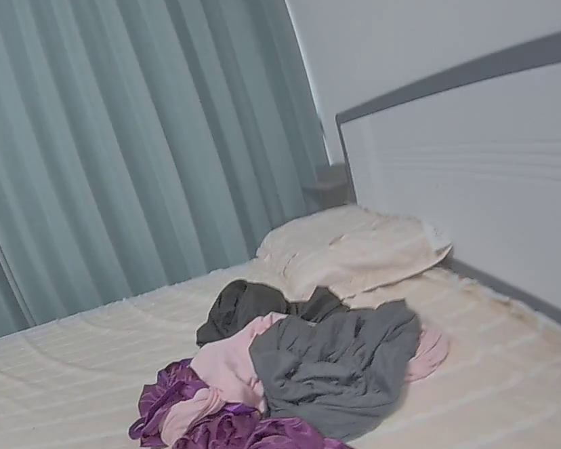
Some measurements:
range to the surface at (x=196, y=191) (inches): 64.0
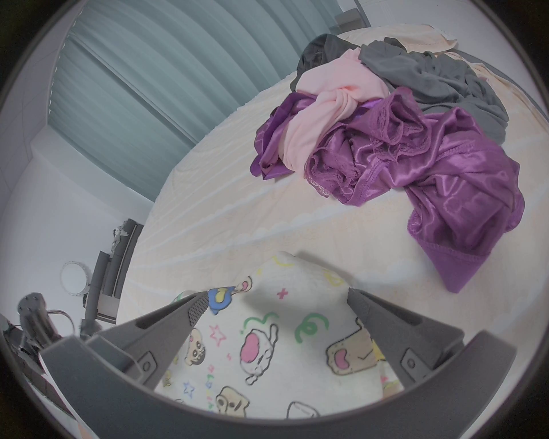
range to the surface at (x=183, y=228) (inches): 14.0
